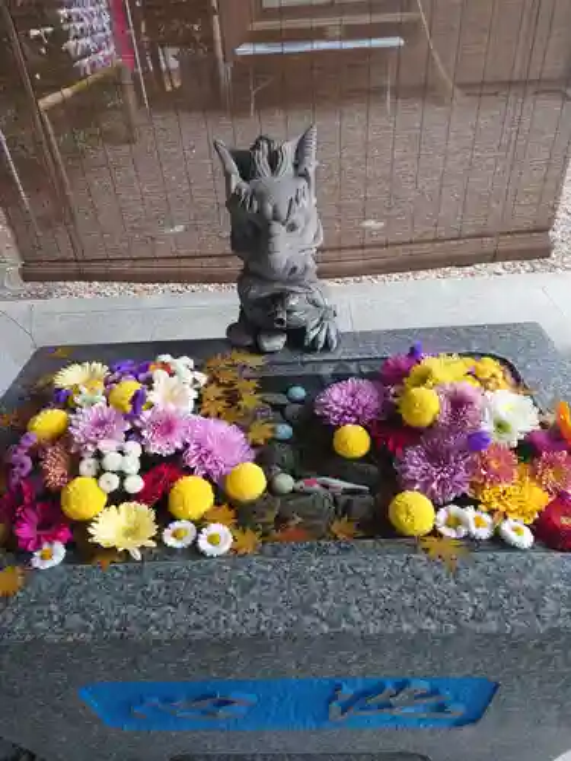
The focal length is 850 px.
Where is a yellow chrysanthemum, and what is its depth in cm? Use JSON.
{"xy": [513, 496], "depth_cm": 88.3}
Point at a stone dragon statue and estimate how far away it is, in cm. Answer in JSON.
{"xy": [277, 244], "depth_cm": 101.5}
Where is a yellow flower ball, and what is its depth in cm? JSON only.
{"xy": [411, 513], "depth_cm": 86.3}
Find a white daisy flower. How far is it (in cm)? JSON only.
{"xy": [509, 416], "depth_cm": 93.8}
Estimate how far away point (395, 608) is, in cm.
80.8
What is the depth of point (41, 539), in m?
0.88
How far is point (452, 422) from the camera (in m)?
0.94
